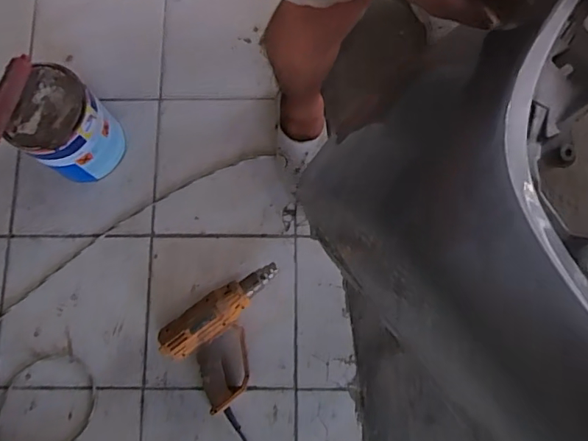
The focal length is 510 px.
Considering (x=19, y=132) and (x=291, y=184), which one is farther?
(x=291, y=184)

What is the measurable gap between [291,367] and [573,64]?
2.628ft

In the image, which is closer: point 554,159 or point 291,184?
point 554,159

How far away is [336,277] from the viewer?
3.450 feet

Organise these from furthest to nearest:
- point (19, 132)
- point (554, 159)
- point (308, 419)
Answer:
point (308, 419)
point (19, 132)
point (554, 159)

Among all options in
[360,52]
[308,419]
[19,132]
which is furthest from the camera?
[360,52]

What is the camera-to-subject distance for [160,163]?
110.5 centimetres

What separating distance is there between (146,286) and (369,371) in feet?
1.60

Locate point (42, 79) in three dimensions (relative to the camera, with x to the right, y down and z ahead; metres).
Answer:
(-0.454, -0.254, 0.917)

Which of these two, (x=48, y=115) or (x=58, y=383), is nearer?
(x=48, y=115)

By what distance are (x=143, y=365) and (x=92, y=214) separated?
1.101ft

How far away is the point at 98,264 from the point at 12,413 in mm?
335

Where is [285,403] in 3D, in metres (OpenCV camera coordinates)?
(-0.018, 0.360, 1.004)

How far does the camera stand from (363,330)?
1032mm

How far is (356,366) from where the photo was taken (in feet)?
3.33

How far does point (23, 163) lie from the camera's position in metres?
1.12

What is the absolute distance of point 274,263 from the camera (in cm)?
103.2

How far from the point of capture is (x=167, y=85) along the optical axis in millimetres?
1142

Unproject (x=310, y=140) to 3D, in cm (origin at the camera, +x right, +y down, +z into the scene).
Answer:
(3.2, -15.9, 102.0)

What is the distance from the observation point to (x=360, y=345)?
1.02 m

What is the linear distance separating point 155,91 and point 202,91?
102 millimetres

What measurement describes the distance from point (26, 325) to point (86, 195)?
291 mm

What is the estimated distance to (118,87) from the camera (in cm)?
112.2
